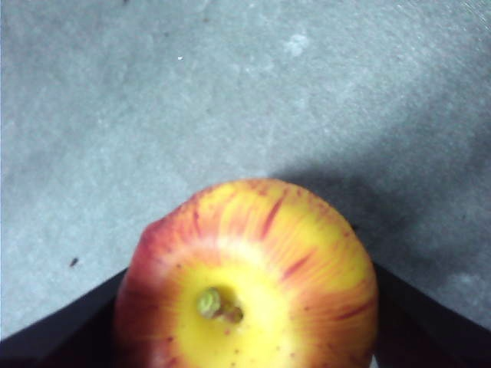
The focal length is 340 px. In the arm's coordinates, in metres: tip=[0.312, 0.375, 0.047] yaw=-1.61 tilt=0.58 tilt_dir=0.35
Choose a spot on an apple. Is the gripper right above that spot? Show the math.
Apple: at (253, 284)
Spot straight below the gripper: (254, 265)
Gap right in the picture ≈ 0.011 m
Gap up in the picture ≈ 0.000 m
Picture right, in the arm's axes = (cos(yaw), sin(yaw)) = (cos(-1.61), sin(-1.61)) = (-0.039, -0.999)
Picture up, in the arm's axes = (-sin(yaw), cos(yaw)) = (0.999, -0.039)
Move = gap right · picture right + gap up · picture up = 0.011 · (-0.039, -0.999) + 0.000 · (0.999, -0.039) = (0.000, -0.011) m
New position = tip + move = (0.312, 0.375) + (0.000, -0.011) = (0.312, 0.364) m
Distance to move = √(0.000² + (-0.011)²) = 0.011 m
Lined up (within 0.02 m)? 0.011 < 0.02, so yes
